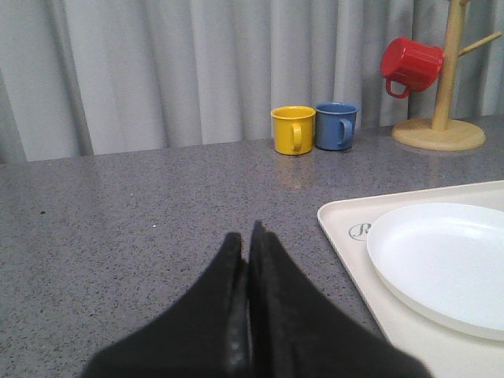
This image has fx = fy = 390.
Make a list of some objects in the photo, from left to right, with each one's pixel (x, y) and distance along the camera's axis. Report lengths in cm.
1. yellow mug: [293, 125]; 63.0 cm
2. blue mug: [335, 124]; 64.4 cm
3. red mug: [414, 64]; 60.5 cm
4. wooden mug tree: [439, 132]; 68.9 cm
5. white plate: [445, 261]; 37.6 cm
6. beige tray: [447, 353]; 28.4 cm

